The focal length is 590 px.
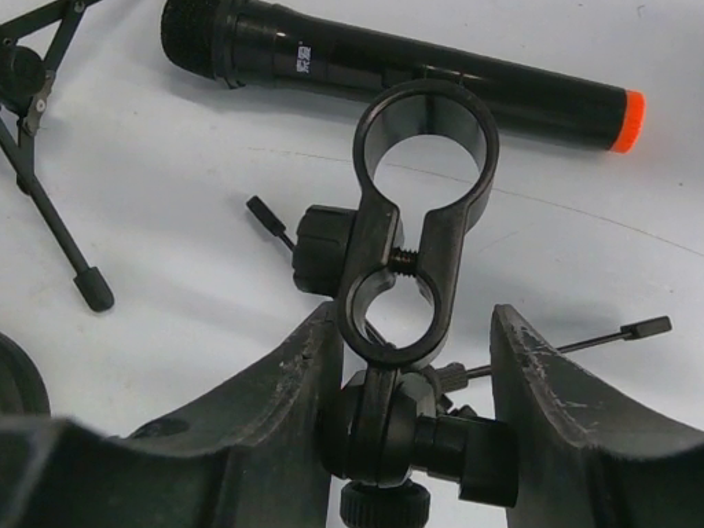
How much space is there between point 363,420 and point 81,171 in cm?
27.5

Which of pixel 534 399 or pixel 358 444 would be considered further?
pixel 358 444

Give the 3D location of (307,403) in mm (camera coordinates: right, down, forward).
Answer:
(-7, 22, 94)

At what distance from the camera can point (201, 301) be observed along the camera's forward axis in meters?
0.312

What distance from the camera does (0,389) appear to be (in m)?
0.302

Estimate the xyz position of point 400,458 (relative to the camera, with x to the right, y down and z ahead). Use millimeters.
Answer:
(9, 34, 105)

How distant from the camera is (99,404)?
30.9 centimetres

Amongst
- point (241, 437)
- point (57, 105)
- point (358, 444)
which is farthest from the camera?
point (57, 105)

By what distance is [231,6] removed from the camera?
0.936 feet

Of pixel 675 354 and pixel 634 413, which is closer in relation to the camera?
pixel 634 413

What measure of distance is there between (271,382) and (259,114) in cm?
25.2

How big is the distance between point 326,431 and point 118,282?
0.238 m

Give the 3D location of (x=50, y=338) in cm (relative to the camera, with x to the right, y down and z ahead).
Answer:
(-14.8, 3.7, 31.6)

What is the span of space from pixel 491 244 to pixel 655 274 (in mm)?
87

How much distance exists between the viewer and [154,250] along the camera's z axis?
0.318 m

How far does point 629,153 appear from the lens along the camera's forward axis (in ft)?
0.992

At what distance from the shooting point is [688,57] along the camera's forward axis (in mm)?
307

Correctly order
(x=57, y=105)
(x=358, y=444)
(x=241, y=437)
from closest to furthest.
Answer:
(x=241, y=437)
(x=358, y=444)
(x=57, y=105)

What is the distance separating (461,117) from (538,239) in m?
0.195

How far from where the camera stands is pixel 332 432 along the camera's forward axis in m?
0.110

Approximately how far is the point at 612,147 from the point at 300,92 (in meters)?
0.168

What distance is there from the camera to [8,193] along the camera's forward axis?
33.0 cm

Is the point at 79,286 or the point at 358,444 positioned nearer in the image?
the point at 358,444
